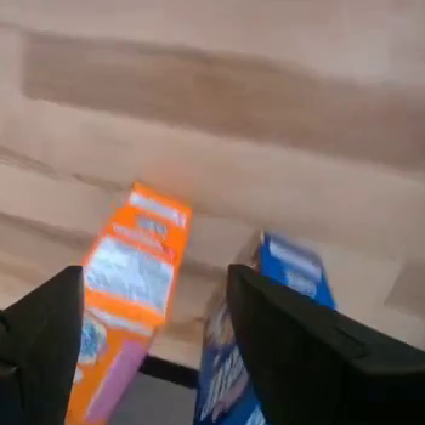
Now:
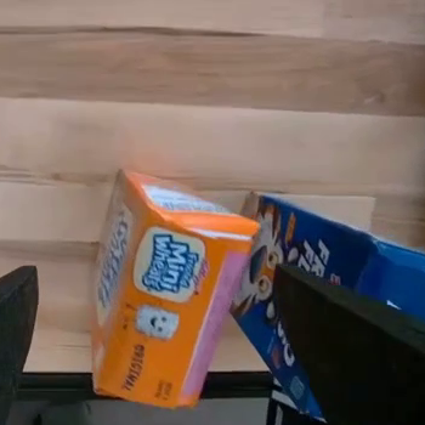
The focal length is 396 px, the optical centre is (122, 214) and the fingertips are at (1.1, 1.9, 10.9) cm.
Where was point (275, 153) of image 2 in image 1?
[293, 196]
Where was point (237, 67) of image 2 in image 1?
[269, 103]
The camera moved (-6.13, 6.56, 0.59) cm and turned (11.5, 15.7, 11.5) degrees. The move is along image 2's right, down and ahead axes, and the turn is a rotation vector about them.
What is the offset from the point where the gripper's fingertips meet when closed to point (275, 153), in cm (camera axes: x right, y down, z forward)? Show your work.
In image 1: (293, 196)
Lens distortion: small
With the camera's turn undone = (293, 196) rotated by (-11.5, -15.7, -11.5) degrees = (177, 253)
Shift in y = 253 − 153 = 100 px
Pixels from centre = 253 − 214 = 39 px
Depth = (focal length × move down − pixels from centre × move ahead) ÷ shift = (396 × 6.56 − 39 × 0.59) ÷ 100 = (2597.76 − 23.01) ÷ 100 = 2574.75 ÷ 100 = 25.7 cm
Right of the camera = (x − centre x) × depth ÷ focal length = (275 − 122) × 25.7 ÷ 396 = 9.9 cm
Down from the camera = (y − centre y) × depth ÷ focal length = (153 − 214) × 25.7 ÷ 396 = -4.0 cm
From the fingertips = (right, down, depth) − fingertips = (9.9, -4.0, 25.7) − (1.1, 1.9, 10.9) = (8.8, -5.9, 14.8) cm
Between the fingers? no
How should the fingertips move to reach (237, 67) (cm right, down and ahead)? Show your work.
In image 1: (269, 103)
Lens distortion: small
With the camera's turn undone = (269, 103) rotated by (-11.5, -15.7, -11.5) degrees = (137, 175)
Shift in y = 175 − 67 = 108 px
Pixels from centre = 175 − 214 = -39 px
Depth = (focal length × move down − pixels from centre × move ahead) ÷ shift = (396 × 6.56 − (-39) × 0.59) ÷ 108 = (2597.76 − (-23.01)) ÷ 108 = 2620.77 ÷ 108 = 24.3 cm
Right of the camera = (x − centre x) × depth ÷ focal length = (237 − 122) × 24.3 ÷ 396 = 7.1 cm
Down from the camera = (y − centre y) × depth ÷ focal length = (67 − 214) × 24.3 ÷ 396 = -9.0 cm
From the fingertips = (right, down, depth) − fingertips = (7.1, -9.0, 24.3) − (1.1, 1.9, 10.9) = (6.0, -10.9, 13.4) cm
Between the fingers? no
